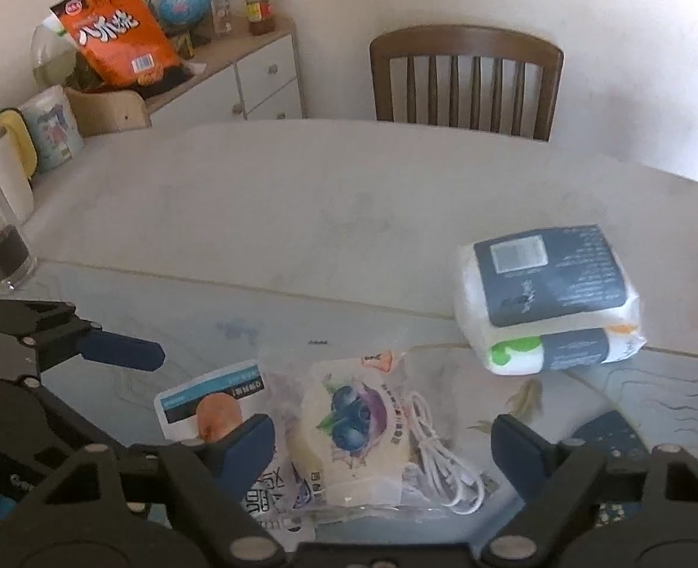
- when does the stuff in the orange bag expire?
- can't tell from the photo
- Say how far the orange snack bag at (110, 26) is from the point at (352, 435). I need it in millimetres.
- 746 millimetres.
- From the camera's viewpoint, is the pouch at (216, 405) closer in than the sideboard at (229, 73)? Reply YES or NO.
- YES.
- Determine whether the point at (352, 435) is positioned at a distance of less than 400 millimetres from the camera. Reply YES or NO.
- YES.
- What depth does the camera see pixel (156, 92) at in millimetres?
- 678 millimetres.
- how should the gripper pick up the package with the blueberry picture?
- gently, without squashing it
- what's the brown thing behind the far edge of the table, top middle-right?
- a wooden chair
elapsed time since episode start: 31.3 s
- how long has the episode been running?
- It's been running for 31.3 s.
